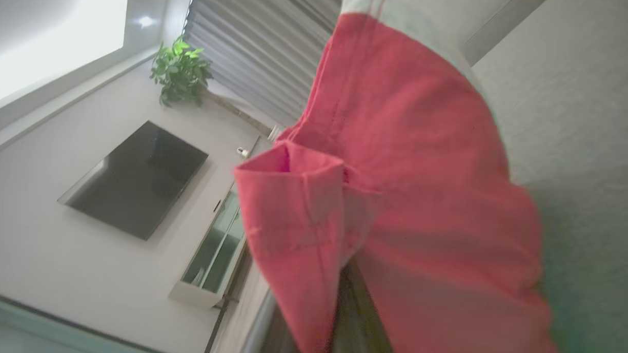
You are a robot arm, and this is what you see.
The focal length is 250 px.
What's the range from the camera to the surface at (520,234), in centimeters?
approximately 12.0 cm
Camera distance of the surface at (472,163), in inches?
approximately 4.6 in
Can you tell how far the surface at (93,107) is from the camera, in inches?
approximately 104.4 in
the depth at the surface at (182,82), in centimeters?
approximately 320.0 cm
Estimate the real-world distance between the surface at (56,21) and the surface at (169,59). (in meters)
approximately 1.123 m
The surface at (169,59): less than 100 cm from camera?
no
